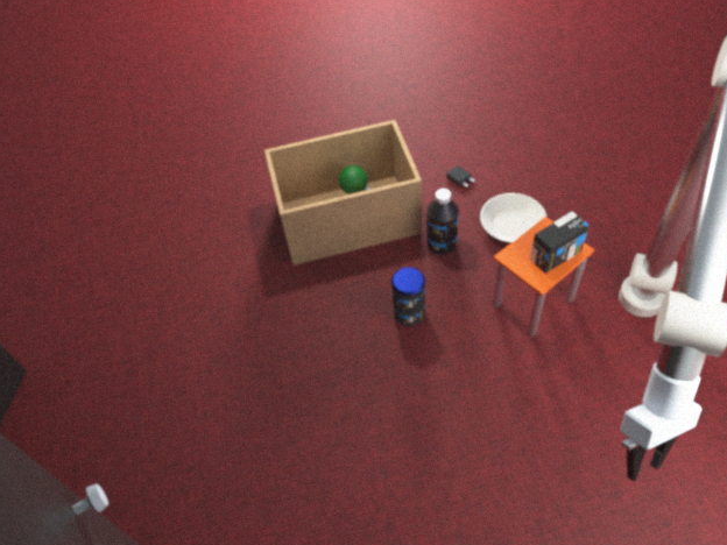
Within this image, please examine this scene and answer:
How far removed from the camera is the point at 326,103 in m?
1.833

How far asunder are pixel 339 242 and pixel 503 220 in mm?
378

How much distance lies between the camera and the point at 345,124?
1776 mm

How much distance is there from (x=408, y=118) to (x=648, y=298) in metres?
0.774

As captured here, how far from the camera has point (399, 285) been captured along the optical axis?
1.301 meters

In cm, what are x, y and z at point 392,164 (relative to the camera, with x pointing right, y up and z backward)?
(6.8, 25.8, -161.1)

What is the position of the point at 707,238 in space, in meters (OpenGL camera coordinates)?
(0.425, 0.043, -0.832)

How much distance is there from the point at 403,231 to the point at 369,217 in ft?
0.341

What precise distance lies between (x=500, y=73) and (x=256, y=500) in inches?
50.61

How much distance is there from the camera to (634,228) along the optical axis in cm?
149.4

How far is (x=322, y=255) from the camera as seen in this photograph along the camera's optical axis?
150.6 centimetres

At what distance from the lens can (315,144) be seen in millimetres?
1503

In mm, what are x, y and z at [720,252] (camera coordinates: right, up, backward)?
(437, 25, -824)

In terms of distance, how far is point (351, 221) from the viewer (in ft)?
4.732

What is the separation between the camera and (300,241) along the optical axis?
145.1 centimetres

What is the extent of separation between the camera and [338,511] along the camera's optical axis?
1.172m
